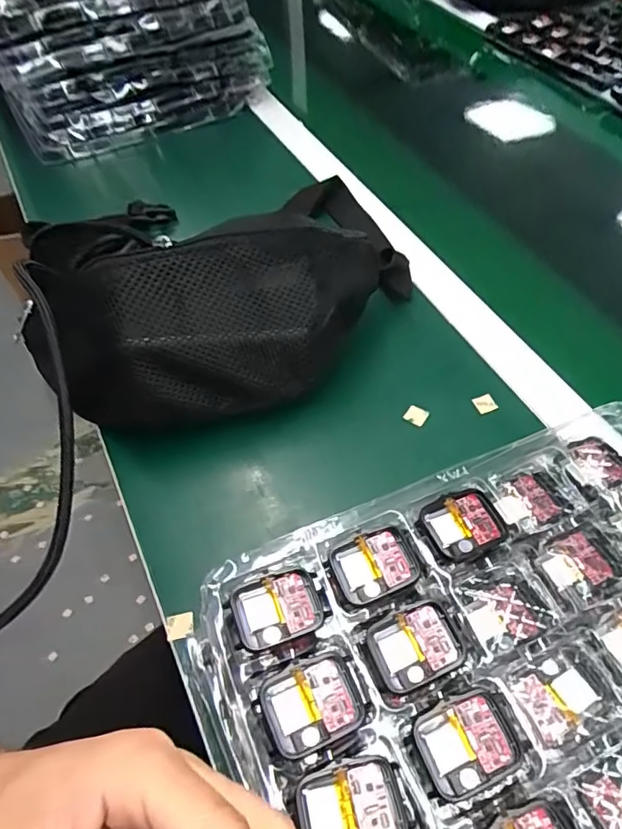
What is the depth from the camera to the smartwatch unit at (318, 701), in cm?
23.9
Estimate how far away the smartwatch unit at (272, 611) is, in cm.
26.9
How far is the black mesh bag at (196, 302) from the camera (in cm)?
38.1
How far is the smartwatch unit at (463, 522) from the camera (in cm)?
29.2
